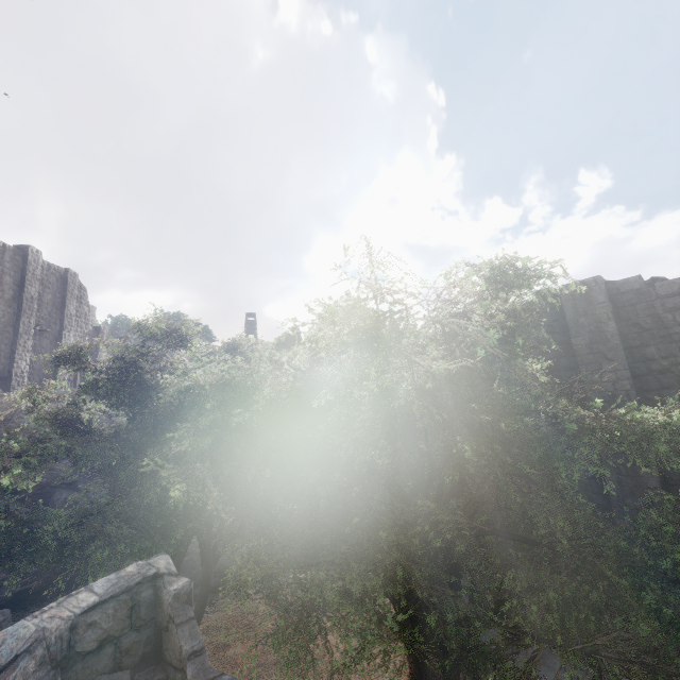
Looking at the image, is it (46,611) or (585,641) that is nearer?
(46,611)

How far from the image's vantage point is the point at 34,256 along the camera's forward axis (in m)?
27.7

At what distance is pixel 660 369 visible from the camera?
425 inches

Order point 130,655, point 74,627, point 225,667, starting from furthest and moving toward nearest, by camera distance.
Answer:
point 225,667 → point 130,655 → point 74,627

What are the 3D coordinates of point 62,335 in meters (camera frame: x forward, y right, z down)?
(30.22, -24.69, -0.42)

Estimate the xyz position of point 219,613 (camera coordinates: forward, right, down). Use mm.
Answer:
(14516, -5149, 11681)

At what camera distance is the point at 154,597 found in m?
3.18

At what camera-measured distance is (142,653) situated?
302cm

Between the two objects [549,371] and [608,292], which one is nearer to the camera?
[608,292]

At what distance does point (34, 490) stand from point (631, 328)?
1042 inches

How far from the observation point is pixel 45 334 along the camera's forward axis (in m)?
28.8

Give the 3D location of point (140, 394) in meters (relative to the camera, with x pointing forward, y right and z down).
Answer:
(10.12, -5.93, 1.63)

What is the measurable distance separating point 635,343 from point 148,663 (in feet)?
47.4

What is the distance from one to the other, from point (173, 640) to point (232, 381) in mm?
4351

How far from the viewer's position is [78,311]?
108 ft

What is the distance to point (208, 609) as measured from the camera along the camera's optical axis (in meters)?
14.8

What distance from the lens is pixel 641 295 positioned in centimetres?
1130

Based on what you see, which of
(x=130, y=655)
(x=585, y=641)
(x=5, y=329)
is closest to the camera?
(x=130, y=655)

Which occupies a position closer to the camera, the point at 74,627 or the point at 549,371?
the point at 74,627

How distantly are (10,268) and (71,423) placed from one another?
2566 centimetres

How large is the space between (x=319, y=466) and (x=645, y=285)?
489 inches

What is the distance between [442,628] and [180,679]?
4.68 metres

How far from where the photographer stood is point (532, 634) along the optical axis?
5.30 metres
